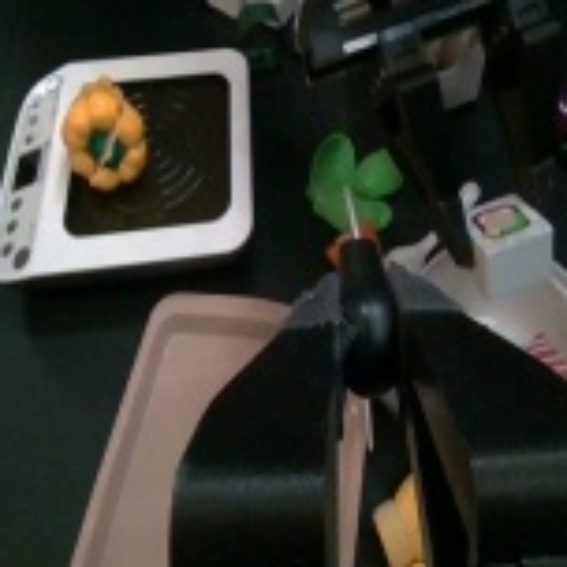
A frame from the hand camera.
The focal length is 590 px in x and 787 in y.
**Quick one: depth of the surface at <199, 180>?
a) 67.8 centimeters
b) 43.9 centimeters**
b

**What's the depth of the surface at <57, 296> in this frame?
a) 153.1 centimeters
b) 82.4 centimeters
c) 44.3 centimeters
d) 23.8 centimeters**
c

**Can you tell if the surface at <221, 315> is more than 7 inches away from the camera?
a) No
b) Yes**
b

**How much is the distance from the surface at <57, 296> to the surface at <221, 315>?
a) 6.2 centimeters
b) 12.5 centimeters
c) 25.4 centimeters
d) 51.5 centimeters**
b

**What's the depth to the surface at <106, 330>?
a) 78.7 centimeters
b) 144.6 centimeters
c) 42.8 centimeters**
c

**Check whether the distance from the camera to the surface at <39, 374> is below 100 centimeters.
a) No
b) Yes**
b

